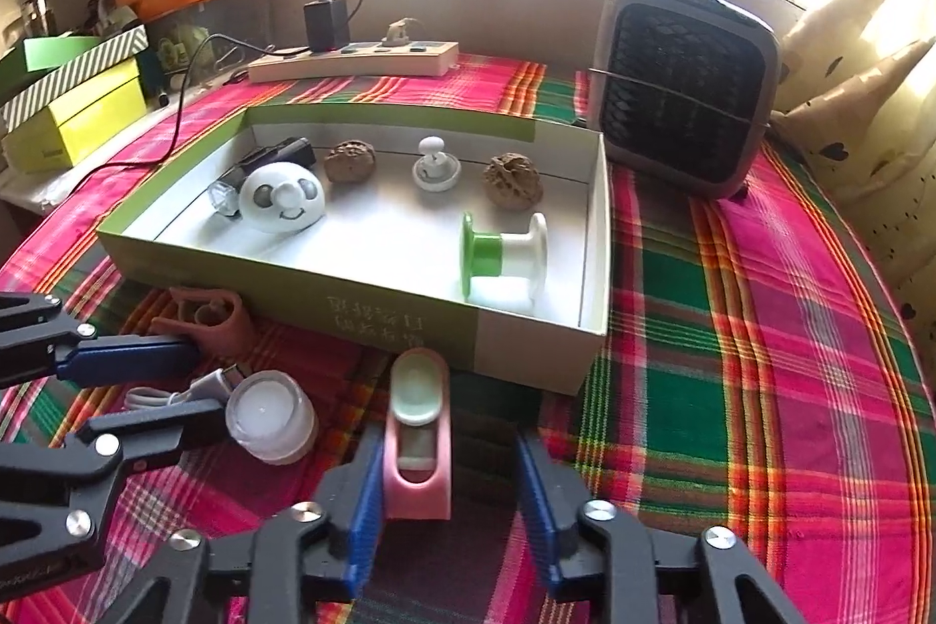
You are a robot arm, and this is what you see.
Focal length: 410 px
<question>Find the true width of the pink-and-mint clip at (418, 411). Roughly is fine.</question>
<answer>2 cm</answer>
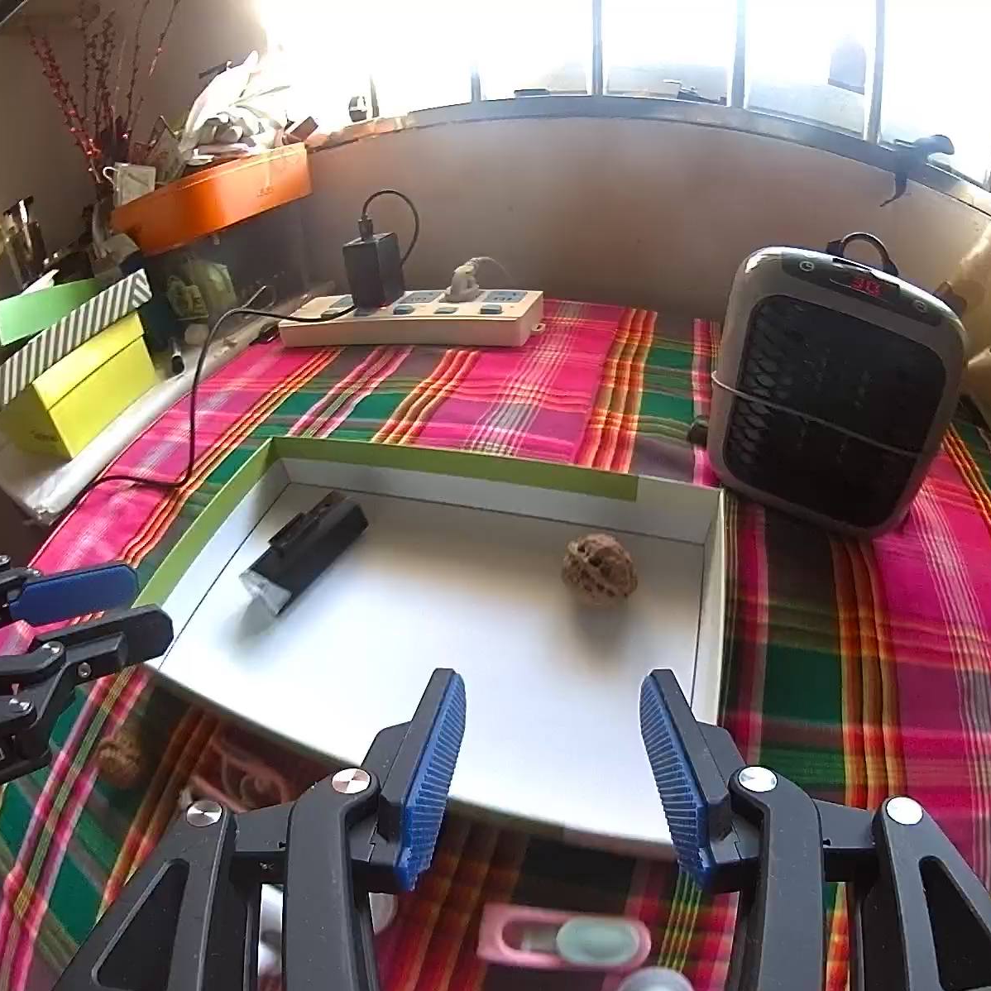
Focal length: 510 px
<question>Find the true width of the walnut at (595, 569). Roughly is fine.</question>
<answer>3 cm</answer>
